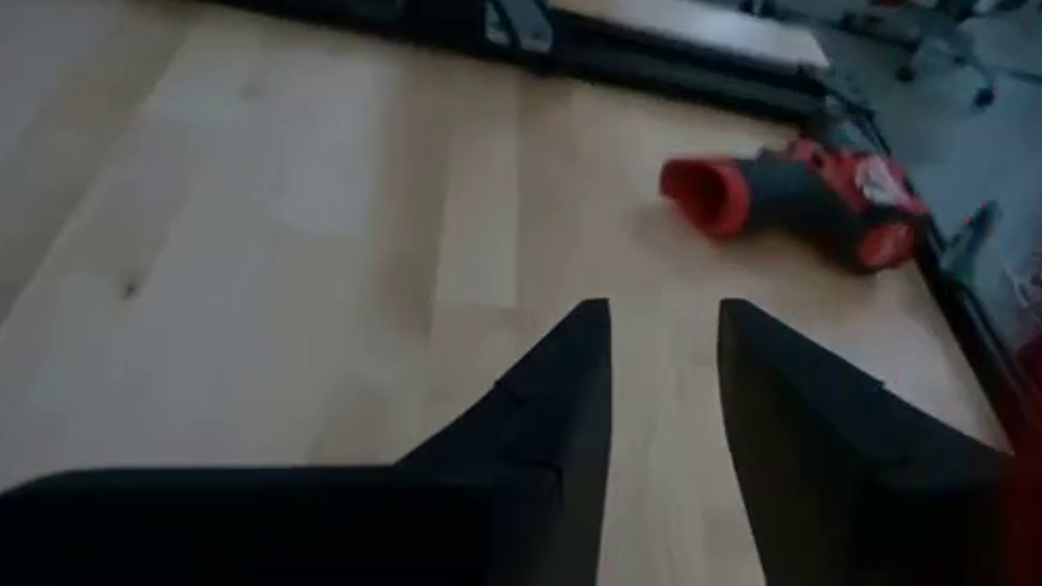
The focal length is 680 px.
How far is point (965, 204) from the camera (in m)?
2.18
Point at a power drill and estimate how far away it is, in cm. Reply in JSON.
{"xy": [795, 198], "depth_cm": 44.4}
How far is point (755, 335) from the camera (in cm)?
8.8
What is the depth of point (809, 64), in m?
0.64
